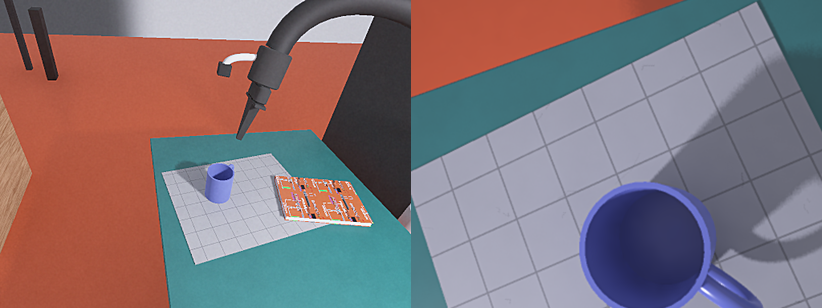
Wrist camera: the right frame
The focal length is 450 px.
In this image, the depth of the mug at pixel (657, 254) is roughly 0.295 meters.
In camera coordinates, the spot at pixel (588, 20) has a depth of 1.224 meters.
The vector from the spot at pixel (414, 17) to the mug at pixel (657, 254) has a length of 1.328 meters.
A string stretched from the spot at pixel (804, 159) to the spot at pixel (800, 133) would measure 0.017 meters.
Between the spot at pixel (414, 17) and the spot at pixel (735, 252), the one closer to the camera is the spot at pixel (735, 252).
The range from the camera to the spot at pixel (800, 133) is 0.284 meters.
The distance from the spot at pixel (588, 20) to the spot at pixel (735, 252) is 1.041 meters.
